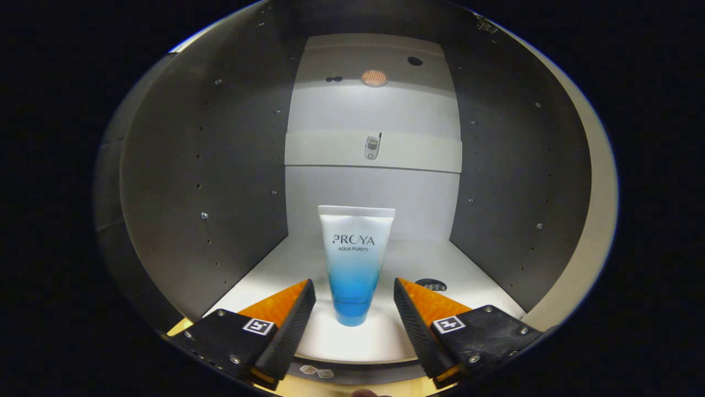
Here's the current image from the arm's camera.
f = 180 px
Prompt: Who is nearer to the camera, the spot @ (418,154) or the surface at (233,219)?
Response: the surface at (233,219)

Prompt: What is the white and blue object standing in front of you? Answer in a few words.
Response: A PROYA squeeze tube

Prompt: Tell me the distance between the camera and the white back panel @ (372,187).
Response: ~0.308 meters

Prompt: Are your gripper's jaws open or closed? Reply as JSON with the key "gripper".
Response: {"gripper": "open"}

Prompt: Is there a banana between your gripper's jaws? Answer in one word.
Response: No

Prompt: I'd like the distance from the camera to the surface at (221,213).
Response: ~0.150 meters

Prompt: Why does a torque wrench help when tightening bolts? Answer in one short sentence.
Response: It lets you tighten a bolt to a set torque without overtightening it.

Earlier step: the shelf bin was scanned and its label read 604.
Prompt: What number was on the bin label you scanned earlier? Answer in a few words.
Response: It was 604

